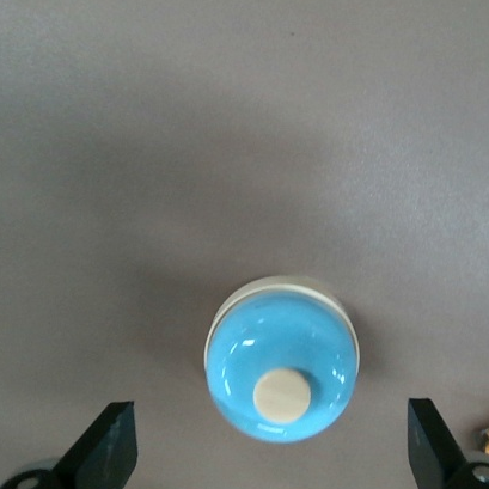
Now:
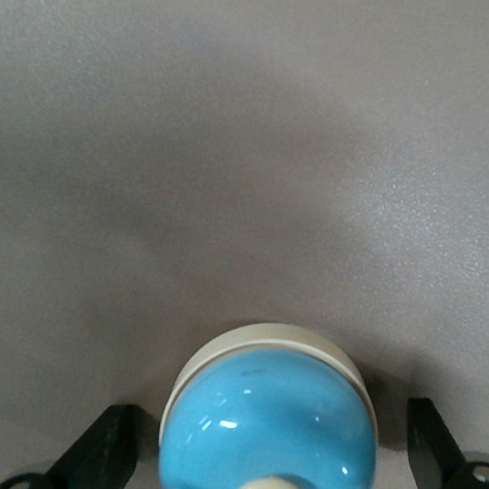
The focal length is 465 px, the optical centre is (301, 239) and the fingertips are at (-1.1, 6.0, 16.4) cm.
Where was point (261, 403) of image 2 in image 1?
[271, 324]
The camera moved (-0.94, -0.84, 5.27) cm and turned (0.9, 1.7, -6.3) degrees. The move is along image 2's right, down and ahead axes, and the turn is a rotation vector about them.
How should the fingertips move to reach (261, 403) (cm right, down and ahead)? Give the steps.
Same point in image 1: (271, 324)
Lens distortion: small
Corrected for the turn = (271, 324) rotated by (-0.9, -1.7, 6.3) degrees = (247, 327)
Parallax in y = 327 - 403 = -76 px
Pixels from centre = 327 - 239 = 88 px
Depth = (focal length * move down - pixels from centre * move ahead) / parallax = (465 * (-0.84) - 88 * 5.27) / (-76) = (-390.6 - 463.76) / (-76) = -854.36 / (-76) = 11.2 cm
Right of the camera = (x - centre x) * depth / focal length = (261 - 301) * 11.2 / 465 = -1.0 cm
Down from the camera = (y - centre y) * depth / focal length = (403 - 239) * 11.2 / 465 = 4.0 cm
Offset = (right, down, depth) - fingertips = (-1.0, 4.0, 11.2) - (-1.1, 6.0, 16.4) = (0.1, -2.0, -5.2) cm
If I closed now, would that point be between the fingertips? no
